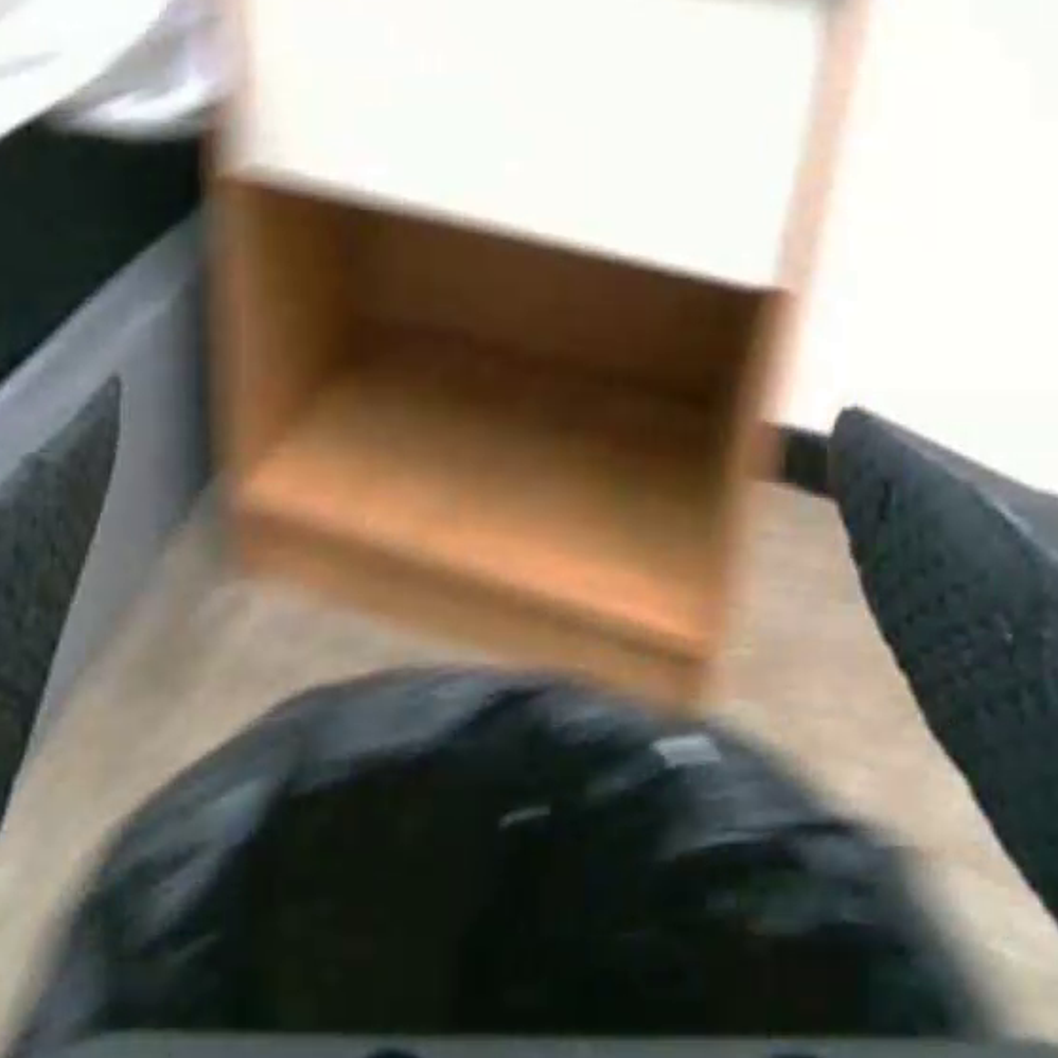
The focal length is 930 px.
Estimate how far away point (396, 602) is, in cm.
75.8
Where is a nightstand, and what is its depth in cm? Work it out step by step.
Pixel: (532, 127)
Endpoints: (213, 224), (796, 297)
Span in the image = sqrt((796 - 213)^2 + (297 - 224)^2) = 588 px
Physical span: about 39.4 cm
Distance = focal length * physical span / span in the image = 930 * 39.4 / 588 = 62.3 cm
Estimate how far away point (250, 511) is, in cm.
76.8
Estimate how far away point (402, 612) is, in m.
0.759
